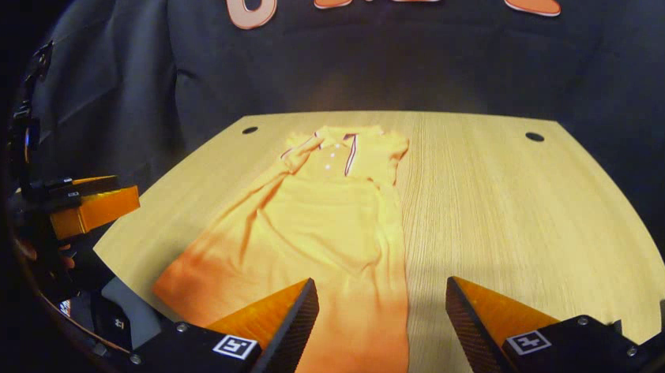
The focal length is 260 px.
From the viewpoint of this photo, the table seen at (516, 217) is 280 mm away.
Ranking point (229, 331) and point (486, 210) by depth, the farther comes out as point (486, 210).
In this photo, of point (241, 113) and point (453, 132), the one closer to the camera is point (453, 132).
